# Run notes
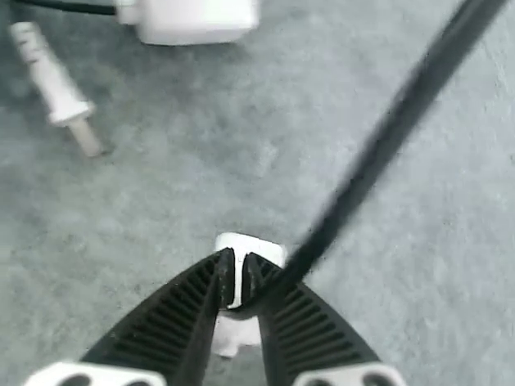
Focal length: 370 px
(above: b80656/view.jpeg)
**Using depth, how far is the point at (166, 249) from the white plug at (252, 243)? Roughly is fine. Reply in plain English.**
My estimate is 4 cm.

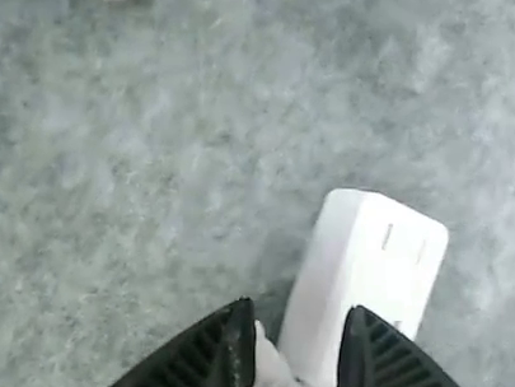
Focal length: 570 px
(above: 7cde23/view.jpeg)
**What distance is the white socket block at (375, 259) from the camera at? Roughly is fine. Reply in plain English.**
I'd estimate 14 cm.

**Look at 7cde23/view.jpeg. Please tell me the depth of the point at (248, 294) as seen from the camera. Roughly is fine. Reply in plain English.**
Estimated at 14 cm.

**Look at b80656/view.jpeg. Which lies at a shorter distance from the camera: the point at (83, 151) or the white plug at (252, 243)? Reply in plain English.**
The point at (83, 151), by the look of it.

